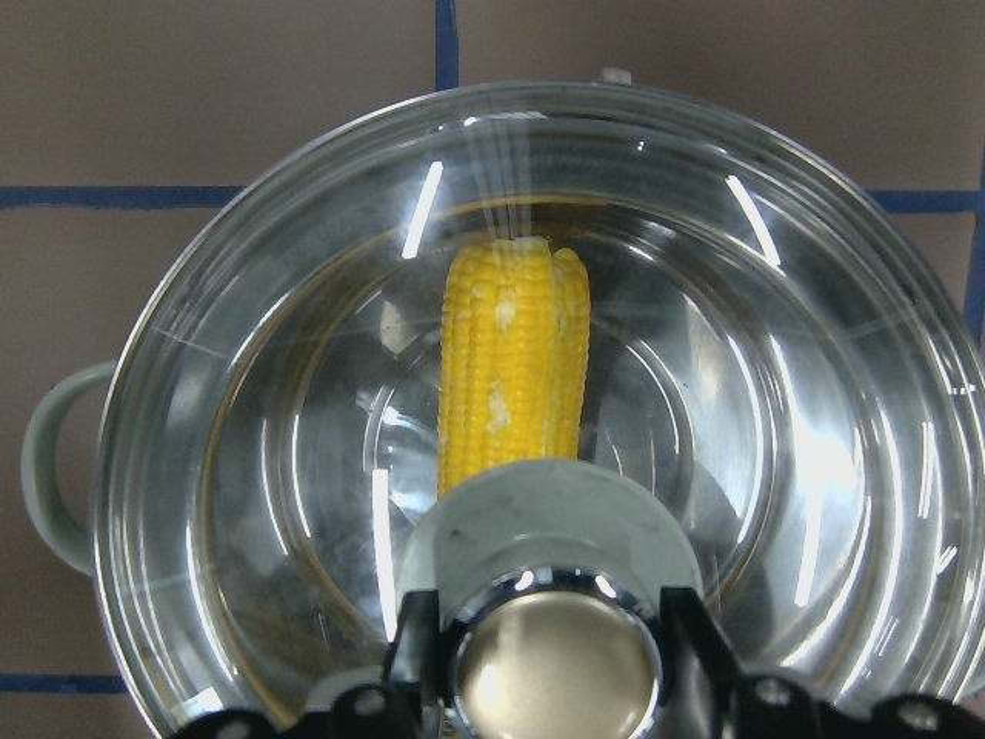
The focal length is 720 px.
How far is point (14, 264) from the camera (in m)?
0.32
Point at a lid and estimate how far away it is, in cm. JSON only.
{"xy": [831, 387], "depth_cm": 22.4}
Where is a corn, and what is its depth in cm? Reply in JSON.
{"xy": [511, 362], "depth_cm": 23.2}
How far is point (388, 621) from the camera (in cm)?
28.6
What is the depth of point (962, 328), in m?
0.19
